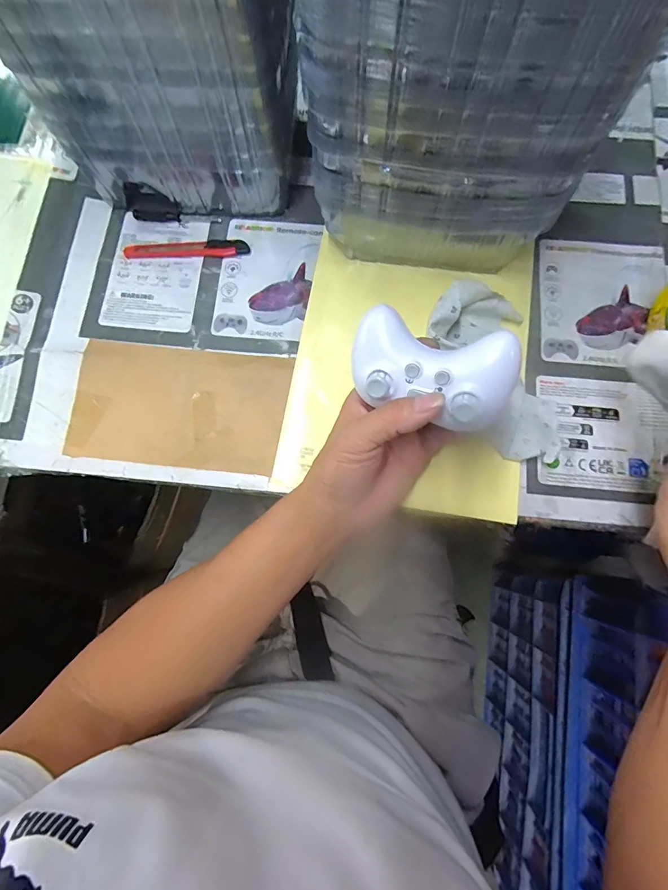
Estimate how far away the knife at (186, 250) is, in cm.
41.3
